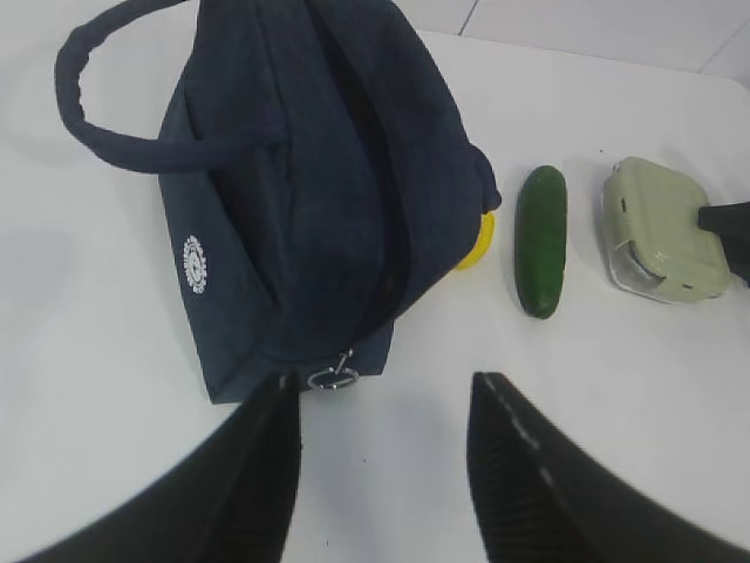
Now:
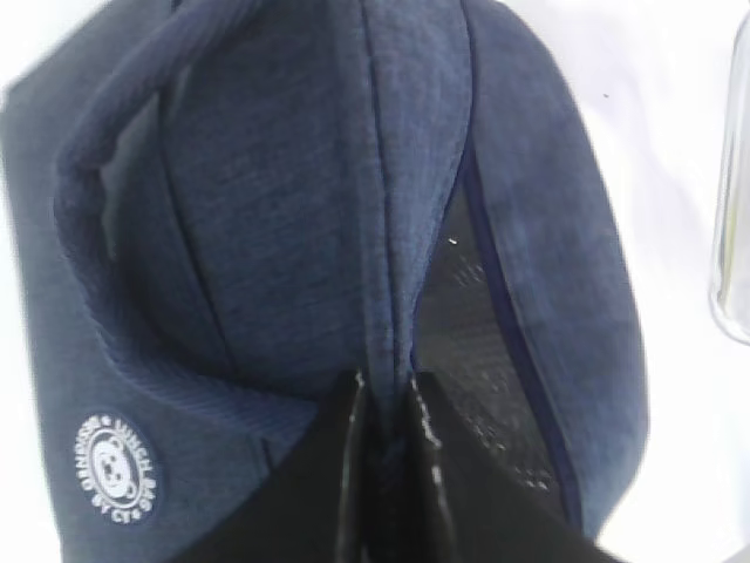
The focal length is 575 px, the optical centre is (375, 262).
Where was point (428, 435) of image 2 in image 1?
on the gripper
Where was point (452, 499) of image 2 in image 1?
on the gripper
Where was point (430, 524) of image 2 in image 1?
on the gripper
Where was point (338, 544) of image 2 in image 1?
on the gripper
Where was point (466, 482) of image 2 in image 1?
on the gripper
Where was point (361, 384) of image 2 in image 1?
on the gripper
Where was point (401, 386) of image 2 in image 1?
on the gripper
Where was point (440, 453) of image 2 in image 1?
on the gripper
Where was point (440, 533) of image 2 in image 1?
on the gripper
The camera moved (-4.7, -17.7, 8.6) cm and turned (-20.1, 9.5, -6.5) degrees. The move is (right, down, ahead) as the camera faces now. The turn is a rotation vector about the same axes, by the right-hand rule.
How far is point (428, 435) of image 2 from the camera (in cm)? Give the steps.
Match in image 1: it moves with the camera, so can't triangulate
Depth by eye ≈ 8.9 cm
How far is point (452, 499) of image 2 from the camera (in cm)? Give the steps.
Match in image 1: it moves with the camera, so can't triangulate
Depth by eye ≈ 7.4 cm
